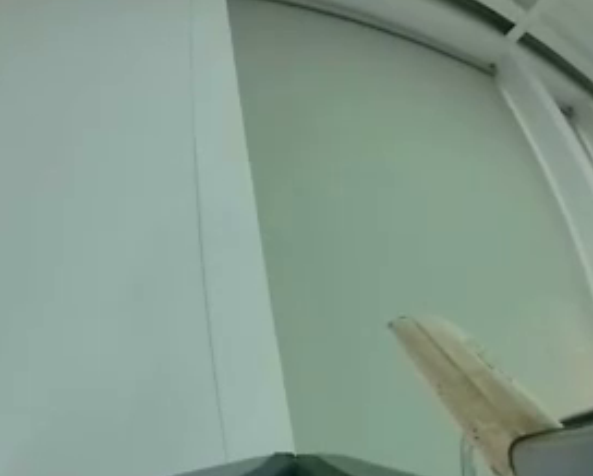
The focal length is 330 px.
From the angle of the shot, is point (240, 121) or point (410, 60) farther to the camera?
point (410, 60)

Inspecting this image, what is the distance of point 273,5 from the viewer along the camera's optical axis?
116.1cm

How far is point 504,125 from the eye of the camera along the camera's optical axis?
1443 mm

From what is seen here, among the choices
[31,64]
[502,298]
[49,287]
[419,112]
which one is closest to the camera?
[49,287]

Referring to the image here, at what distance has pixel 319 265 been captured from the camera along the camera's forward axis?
0.70m

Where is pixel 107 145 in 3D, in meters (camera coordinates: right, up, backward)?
(-0.308, 0.162, -0.504)

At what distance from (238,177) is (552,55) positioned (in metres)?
2.46

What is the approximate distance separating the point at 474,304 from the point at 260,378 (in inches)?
27.09

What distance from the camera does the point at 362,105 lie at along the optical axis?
40.78 inches

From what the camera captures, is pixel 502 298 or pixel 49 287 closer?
pixel 49 287

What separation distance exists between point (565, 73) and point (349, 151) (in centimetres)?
218.2

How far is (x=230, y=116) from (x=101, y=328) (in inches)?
17.27

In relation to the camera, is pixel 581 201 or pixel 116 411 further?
pixel 581 201

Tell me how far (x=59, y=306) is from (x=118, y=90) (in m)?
0.41

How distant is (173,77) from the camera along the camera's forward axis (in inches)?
24.45

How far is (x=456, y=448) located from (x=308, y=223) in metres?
0.63

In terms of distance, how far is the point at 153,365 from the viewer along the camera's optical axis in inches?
14.94

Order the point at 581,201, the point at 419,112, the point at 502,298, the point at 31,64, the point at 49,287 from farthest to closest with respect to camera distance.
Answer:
the point at 581,201, the point at 419,112, the point at 502,298, the point at 31,64, the point at 49,287

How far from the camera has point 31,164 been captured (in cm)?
44.3

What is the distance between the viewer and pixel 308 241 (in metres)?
0.72

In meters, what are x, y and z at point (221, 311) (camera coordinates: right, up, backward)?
(-0.106, -0.101, -0.444)

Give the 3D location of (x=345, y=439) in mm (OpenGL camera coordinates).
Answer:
(95, -379, -544)

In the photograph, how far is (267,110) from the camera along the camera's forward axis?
87.0 cm
